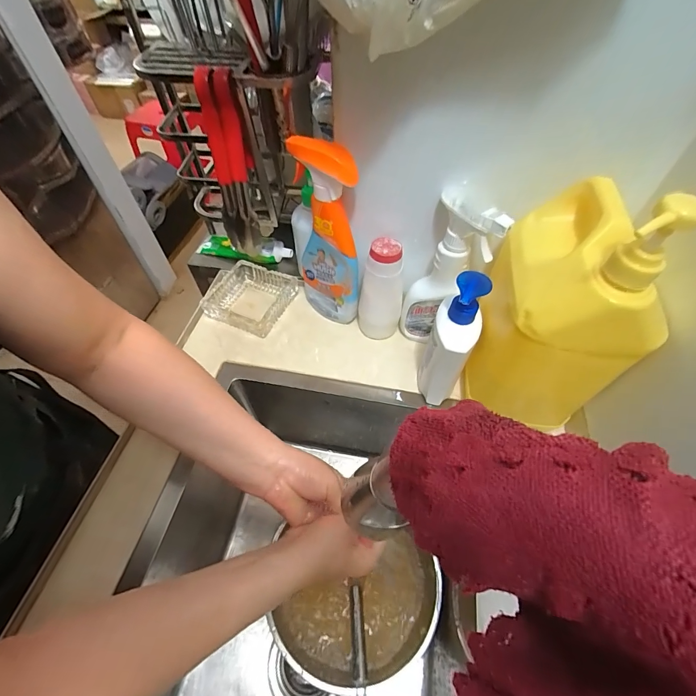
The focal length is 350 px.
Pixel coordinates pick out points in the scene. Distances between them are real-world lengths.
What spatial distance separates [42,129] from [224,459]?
6.962 ft

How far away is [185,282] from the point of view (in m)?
1.77

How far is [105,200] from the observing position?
1.32 m

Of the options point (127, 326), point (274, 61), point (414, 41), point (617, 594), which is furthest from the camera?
point (274, 61)

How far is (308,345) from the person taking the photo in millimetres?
561

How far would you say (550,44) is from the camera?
305 millimetres

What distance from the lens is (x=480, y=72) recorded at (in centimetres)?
32.7

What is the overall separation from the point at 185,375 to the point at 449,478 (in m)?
0.32

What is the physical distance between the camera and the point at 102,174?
1.26 meters

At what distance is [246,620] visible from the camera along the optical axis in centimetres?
28.7

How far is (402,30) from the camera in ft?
0.84

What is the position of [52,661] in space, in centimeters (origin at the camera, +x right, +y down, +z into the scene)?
(-19.1, 20.2, 22.4)

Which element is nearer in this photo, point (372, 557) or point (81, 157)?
point (372, 557)

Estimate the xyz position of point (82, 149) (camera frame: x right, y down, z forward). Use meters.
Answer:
(-0.898, -0.672, 1.175)

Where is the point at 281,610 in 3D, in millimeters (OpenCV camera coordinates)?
(-93, 367, 487)

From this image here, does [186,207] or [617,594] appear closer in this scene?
[617,594]

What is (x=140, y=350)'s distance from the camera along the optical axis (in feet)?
1.08

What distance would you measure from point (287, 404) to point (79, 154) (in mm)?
1283

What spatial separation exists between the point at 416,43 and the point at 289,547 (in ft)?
1.48

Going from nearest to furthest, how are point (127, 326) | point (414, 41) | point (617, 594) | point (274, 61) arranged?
1. point (617, 594)
2. point (414, 41)
3. point (127, 326)
4. point (274, 61)

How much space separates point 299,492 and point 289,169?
48.4 centimetres

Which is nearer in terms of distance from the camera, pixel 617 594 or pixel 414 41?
pixel 617 594

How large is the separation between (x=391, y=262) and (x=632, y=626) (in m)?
0.42
